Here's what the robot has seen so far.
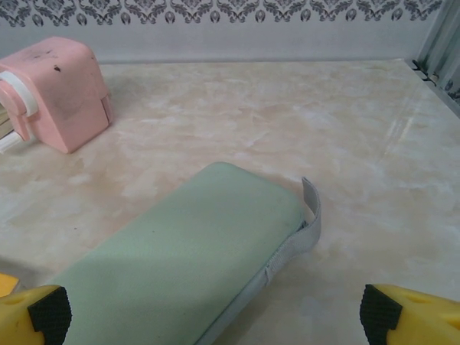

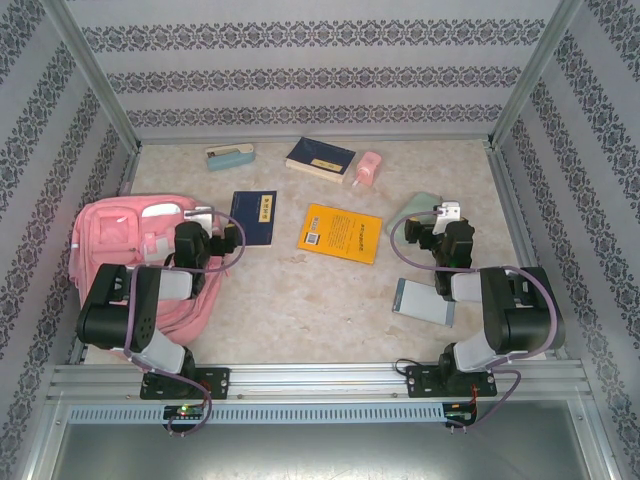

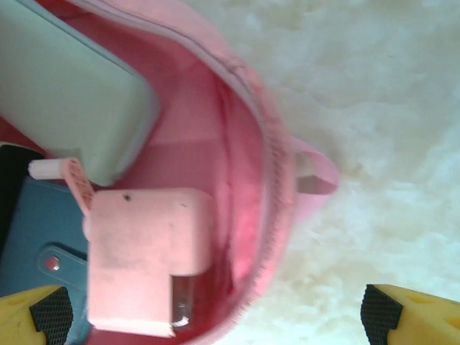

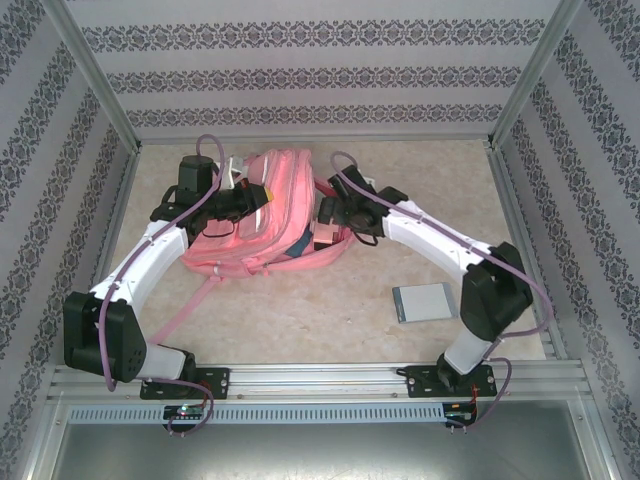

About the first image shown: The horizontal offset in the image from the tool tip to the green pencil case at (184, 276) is 1.6 centimeters left.
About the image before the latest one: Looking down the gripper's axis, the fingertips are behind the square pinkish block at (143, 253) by 6.0 centimeters.
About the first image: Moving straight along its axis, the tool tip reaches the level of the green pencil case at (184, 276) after 4.9 centimeters.
